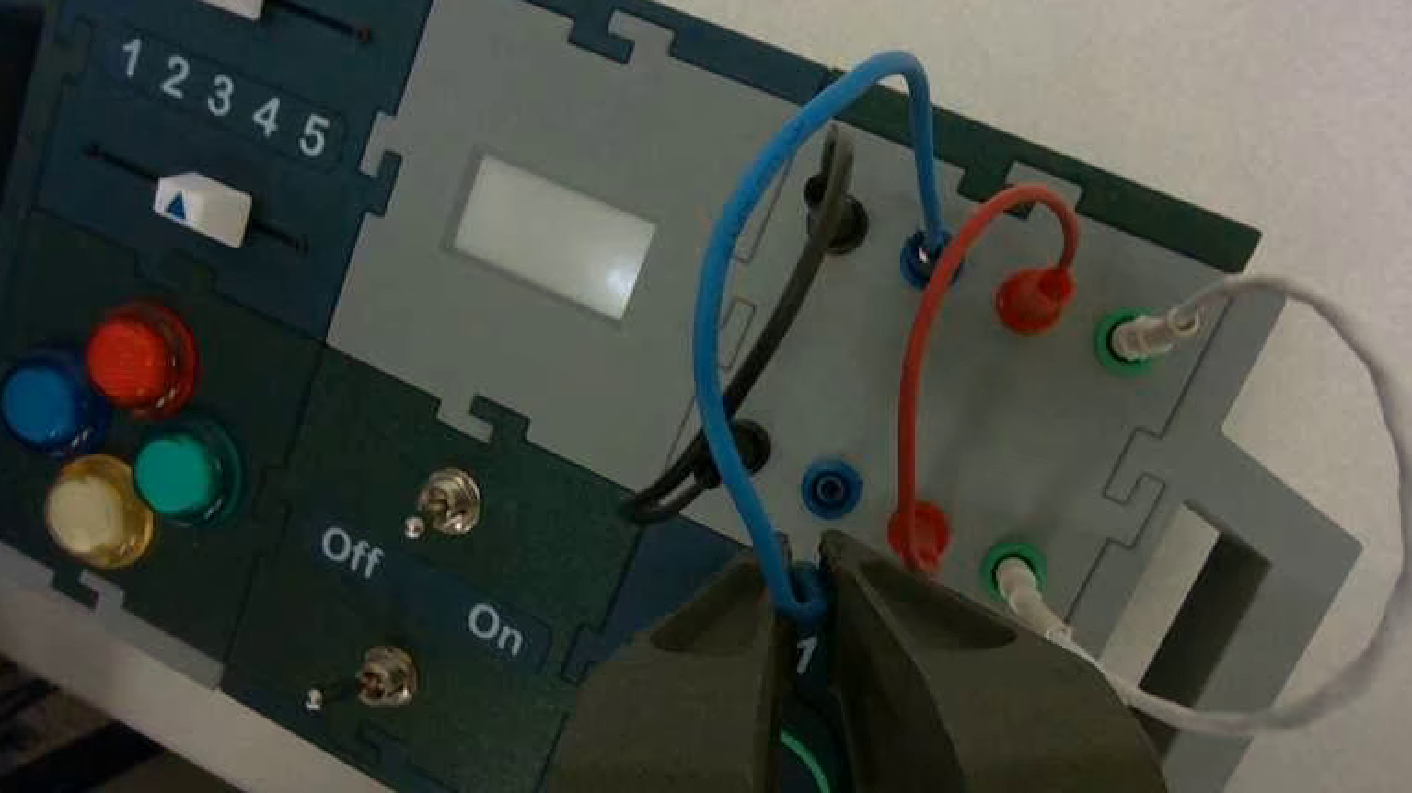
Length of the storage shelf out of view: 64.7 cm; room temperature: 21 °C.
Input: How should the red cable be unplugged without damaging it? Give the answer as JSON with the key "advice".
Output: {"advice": "Grip the plug rather than the wire and pull it straight out of the socket."}
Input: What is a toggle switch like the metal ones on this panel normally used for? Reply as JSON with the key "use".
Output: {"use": "turning an electrical circuit on or off"}
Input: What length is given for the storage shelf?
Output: The storage shelf is given as 64.7 cm long.
Input: how wide the empty blue socket at (831, 486) is?
Output: 0.6 inches
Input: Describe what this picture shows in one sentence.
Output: A dark gripper holds the end of a blue cable over a panel with coloured sockets and cables, push buttons, toggle switches, sliders and a small blank screen.
